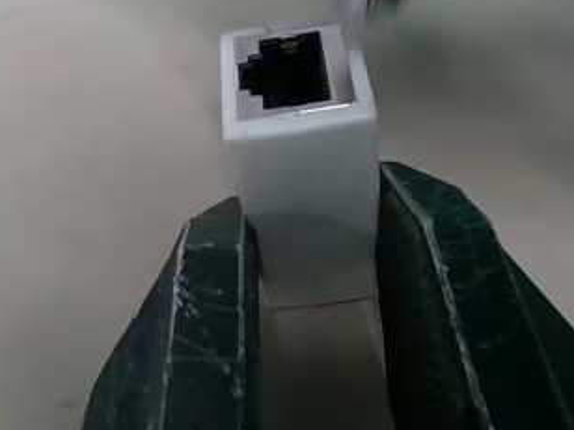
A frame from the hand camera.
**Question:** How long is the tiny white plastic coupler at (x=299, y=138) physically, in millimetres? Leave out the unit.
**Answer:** 38

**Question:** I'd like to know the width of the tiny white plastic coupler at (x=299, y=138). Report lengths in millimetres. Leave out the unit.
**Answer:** 17

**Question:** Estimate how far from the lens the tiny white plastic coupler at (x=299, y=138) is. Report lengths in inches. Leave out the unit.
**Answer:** 3.3

